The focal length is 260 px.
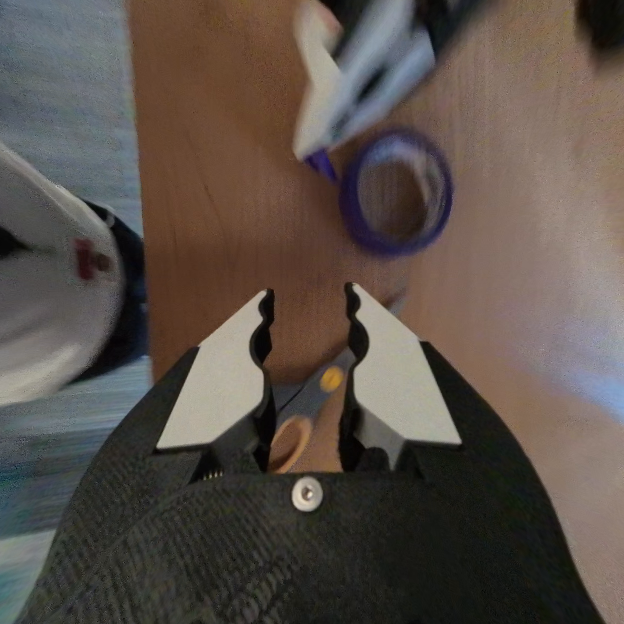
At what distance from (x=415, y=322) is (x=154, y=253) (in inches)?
9.17

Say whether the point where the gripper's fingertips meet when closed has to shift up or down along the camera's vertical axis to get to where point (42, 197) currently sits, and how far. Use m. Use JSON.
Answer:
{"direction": "up", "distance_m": 0.109}

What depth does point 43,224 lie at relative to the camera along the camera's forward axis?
0.922ft

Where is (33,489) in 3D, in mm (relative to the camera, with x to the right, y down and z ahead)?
(-1259, 802, 1184)

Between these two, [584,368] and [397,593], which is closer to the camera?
[397,593]

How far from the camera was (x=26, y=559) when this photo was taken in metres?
1.190

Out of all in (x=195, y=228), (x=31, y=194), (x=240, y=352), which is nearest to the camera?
(x=240, y=352)

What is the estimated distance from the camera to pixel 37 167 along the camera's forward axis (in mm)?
1137

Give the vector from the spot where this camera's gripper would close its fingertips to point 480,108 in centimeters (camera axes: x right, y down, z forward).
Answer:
(16.4, -18.3, 9.9)

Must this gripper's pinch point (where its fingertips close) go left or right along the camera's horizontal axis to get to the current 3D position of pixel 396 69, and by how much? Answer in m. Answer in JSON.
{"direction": "right", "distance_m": 0.053}

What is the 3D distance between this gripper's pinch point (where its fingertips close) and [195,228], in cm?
11.4

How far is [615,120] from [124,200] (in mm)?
1551

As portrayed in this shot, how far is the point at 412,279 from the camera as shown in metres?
0.250

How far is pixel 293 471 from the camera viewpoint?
23.2 centimetres

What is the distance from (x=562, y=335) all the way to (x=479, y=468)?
343mm

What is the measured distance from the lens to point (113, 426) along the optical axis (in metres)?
1.244

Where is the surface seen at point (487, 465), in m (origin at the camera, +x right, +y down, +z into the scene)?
(0.039, 0.034, 0.058)

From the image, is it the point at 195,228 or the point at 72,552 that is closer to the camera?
the point at 72,552

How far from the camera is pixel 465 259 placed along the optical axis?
26.1 cm

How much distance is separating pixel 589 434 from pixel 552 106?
1.225ft

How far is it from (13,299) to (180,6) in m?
0.301

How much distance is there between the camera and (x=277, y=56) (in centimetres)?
20.9

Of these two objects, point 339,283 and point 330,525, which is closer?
point 330,525

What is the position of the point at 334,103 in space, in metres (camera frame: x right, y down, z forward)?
(0.014, -0.126, 0.159)

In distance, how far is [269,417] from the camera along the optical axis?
0.077 metres

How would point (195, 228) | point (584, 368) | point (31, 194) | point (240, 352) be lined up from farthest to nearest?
point (584, 368), point (31, 194), point (195, 228), point (240, 352)

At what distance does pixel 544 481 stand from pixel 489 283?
24.5 centimetres
